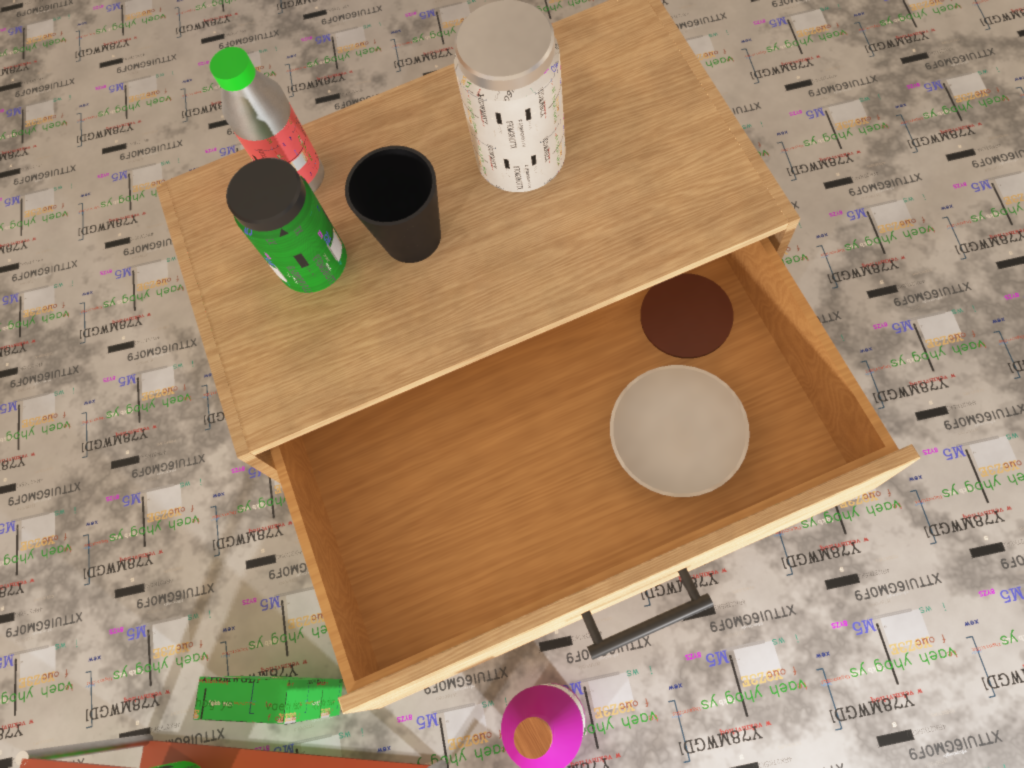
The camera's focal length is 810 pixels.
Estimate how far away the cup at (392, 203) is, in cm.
66.1
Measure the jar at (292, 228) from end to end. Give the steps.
Actual span ≈ 12.0 cm
Edges: (243, 167), (334, 281)
Span in the image = √((334 − 243)² + (281 − 167)²) = 146 px
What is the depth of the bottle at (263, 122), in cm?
64.0
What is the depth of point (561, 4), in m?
1.271
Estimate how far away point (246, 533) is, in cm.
103.5
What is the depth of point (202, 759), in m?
0.942
